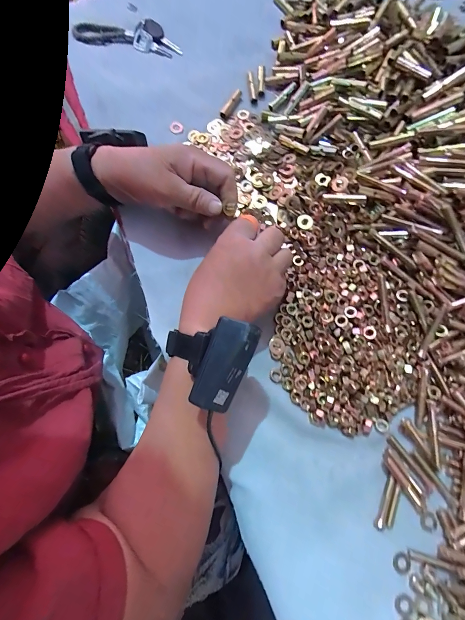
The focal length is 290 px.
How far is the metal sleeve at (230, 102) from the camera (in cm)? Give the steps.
Opposite edges: (241, 91), (221, 118)
Real size ≈ 4.4 cm
Size in pixels = √((241 − 221)² + (118 − 91)²) = 34 px
Depth = focal length × real size ÷ size in pixels = 290 × 4.4 ÷ 34 = 37.5 cm
